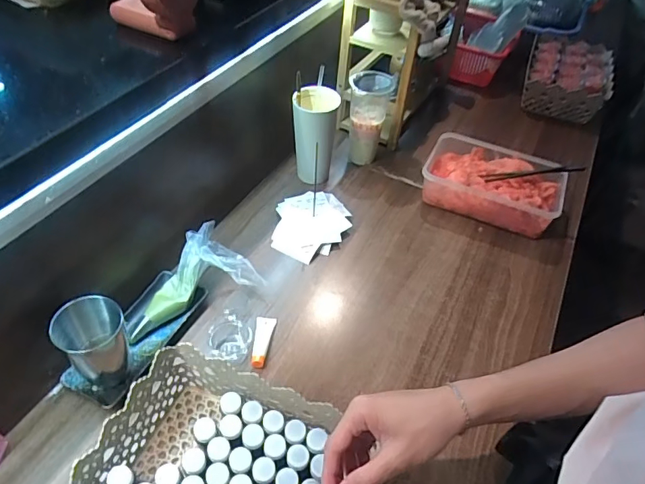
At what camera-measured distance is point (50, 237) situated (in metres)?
0.559

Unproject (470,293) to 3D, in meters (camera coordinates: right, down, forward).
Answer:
(0.249, 0.087, 0.790)

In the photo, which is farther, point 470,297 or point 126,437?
point 470,297

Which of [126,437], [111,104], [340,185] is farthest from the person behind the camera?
[340,185]

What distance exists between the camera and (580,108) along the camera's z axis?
1200mm

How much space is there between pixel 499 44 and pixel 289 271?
3.115 feet

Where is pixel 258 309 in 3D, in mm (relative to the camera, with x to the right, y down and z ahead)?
(-101, 106, 741)

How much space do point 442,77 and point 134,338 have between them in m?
1.079

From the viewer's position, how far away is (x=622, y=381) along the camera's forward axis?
0.428 metres

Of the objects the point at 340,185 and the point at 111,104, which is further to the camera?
the point at 340,185

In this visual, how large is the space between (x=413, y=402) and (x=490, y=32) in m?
1.199

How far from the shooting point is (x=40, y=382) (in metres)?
0.618

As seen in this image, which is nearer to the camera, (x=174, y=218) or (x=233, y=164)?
(x=174, y=218)

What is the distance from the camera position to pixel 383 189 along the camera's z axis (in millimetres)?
958

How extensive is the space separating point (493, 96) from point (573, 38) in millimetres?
373

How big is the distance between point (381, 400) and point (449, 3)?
1.043m

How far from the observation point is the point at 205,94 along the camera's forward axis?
0.653 m

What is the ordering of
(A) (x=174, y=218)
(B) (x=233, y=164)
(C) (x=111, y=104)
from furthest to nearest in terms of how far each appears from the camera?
1. (B) (x=233, y=164)
2. (A) (x=174, y=218)
3. (C) (x=111, y=104)

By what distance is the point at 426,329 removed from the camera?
0.734 metres

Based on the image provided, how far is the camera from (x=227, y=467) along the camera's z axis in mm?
528

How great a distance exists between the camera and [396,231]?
884 millimetres

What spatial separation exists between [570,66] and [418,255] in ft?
2.702

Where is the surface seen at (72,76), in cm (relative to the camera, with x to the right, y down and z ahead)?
(-27.9, -18.4, 52.2)
